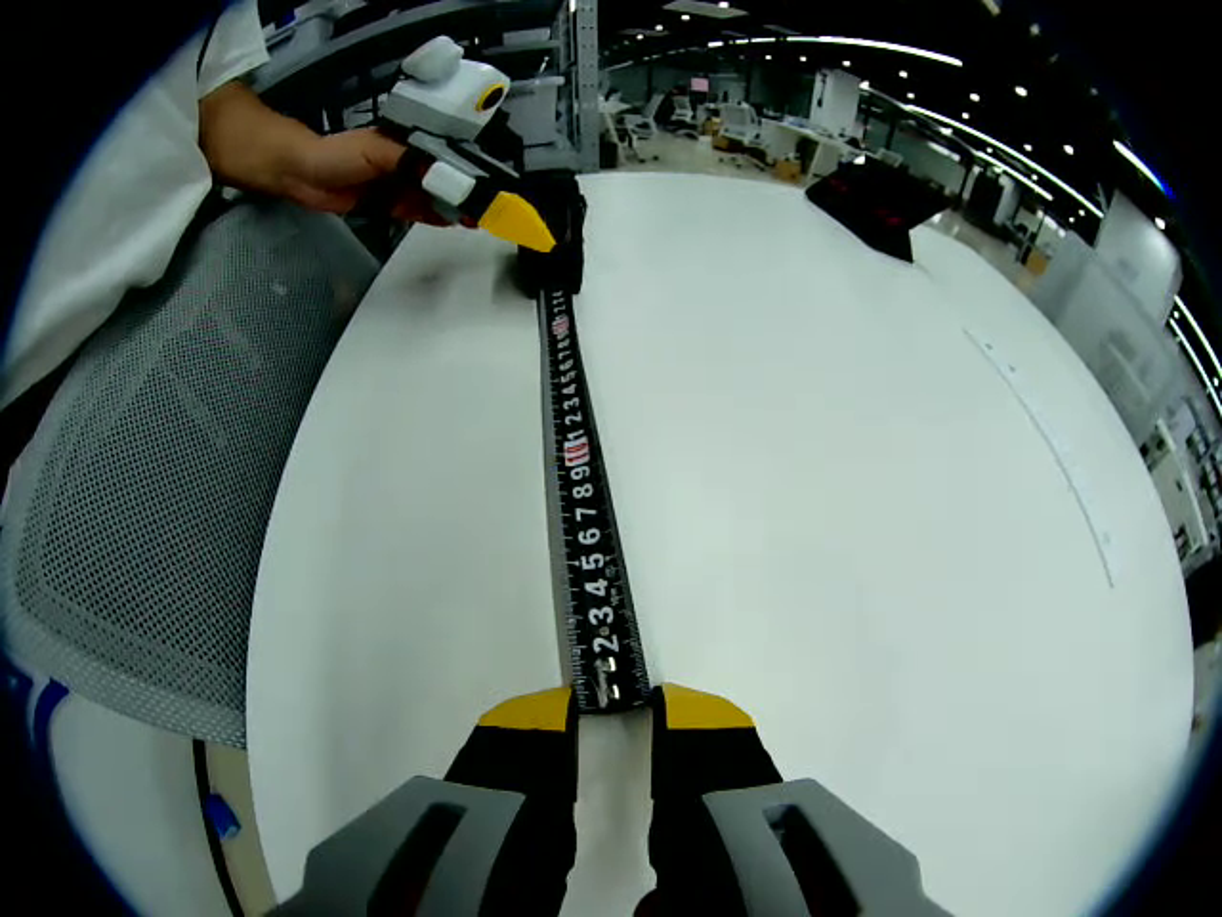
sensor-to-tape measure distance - 0.11 metres
